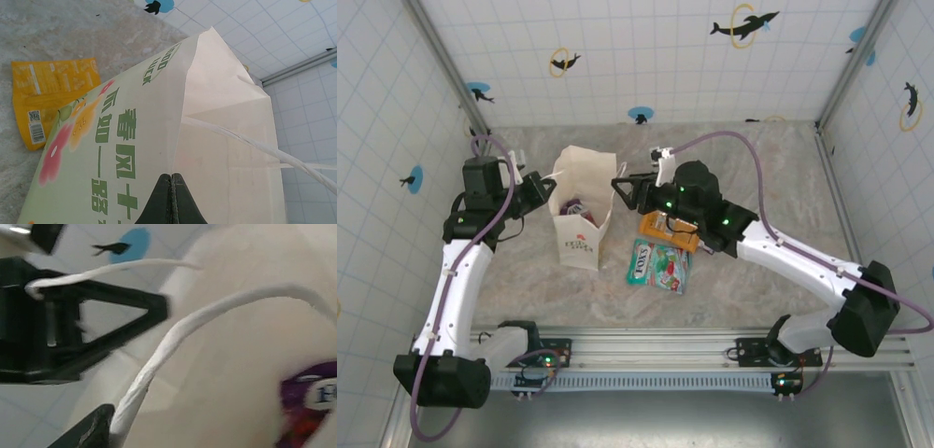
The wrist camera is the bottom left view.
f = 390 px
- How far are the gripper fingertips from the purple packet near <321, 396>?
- Roughly 28.1 cm.
